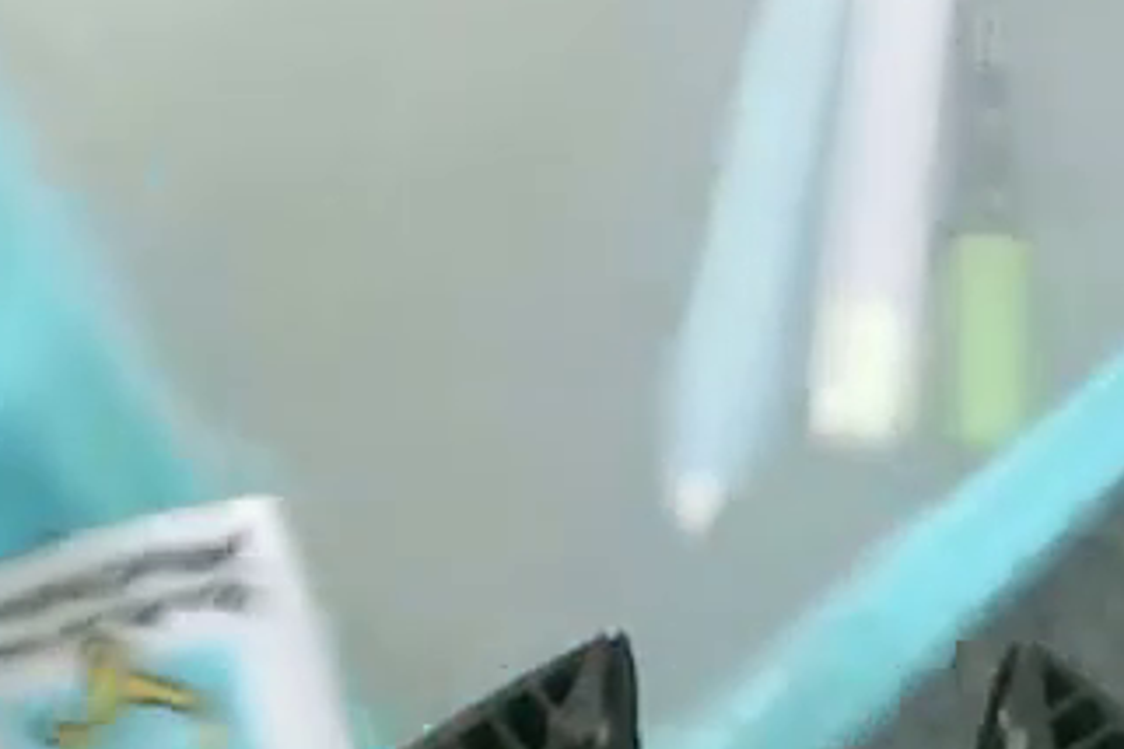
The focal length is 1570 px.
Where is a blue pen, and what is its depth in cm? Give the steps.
Location: (737, 341)
Opposite edges: (734, 96), (828, 111)
Span in pixels = √((828 − 734)² + (111 − 96)²) = 95 px
Physical span ≈ 1.6 cm
Depth = focal length × physical span / span in pixels = 1570 × 1.6 / 95 = 26.4 cm
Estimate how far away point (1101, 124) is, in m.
0.255
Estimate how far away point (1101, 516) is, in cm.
23.1
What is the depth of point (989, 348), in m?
0.253
